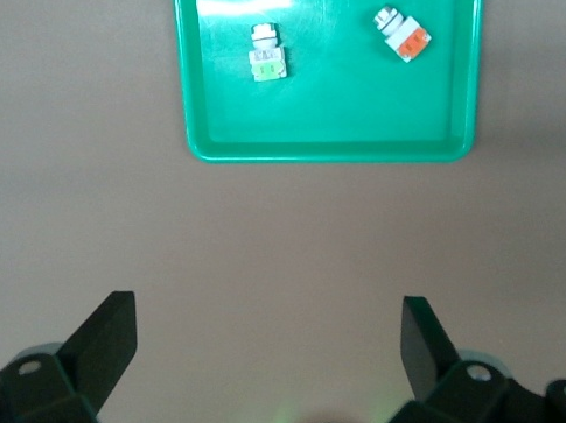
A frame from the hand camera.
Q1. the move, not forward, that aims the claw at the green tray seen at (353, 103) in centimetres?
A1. 7.6cm right and 8.7cm up should do it.

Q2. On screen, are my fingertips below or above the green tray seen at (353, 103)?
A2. The fingertips appear below the green tray seen at (353, 103) in the photo.

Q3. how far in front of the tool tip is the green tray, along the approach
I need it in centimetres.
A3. 38.6cm in the pointing direction.

